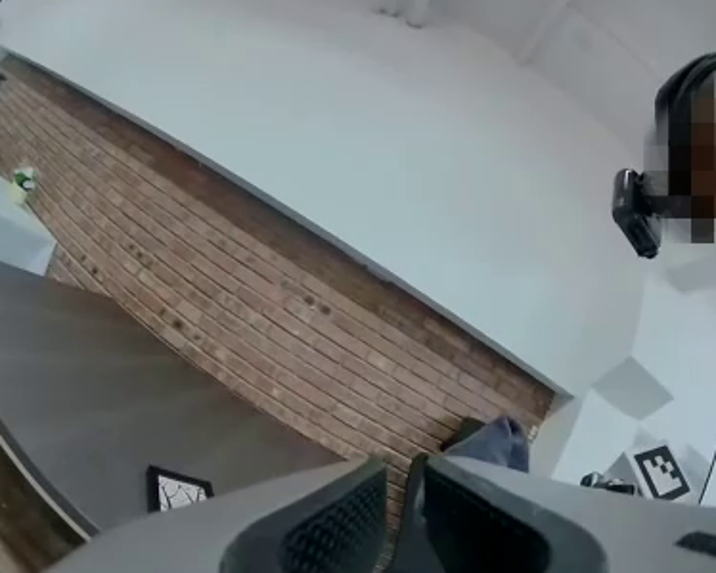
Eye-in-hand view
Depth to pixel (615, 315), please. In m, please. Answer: 0.965 meters
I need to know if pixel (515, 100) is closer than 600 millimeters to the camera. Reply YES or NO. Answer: NO
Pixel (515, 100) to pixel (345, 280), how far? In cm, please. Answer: 132.8 centimeters
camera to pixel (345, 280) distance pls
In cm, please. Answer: 113.7 centimeters
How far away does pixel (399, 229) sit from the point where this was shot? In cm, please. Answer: 105.0 centimeters
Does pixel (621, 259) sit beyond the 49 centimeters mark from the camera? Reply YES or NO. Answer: YES
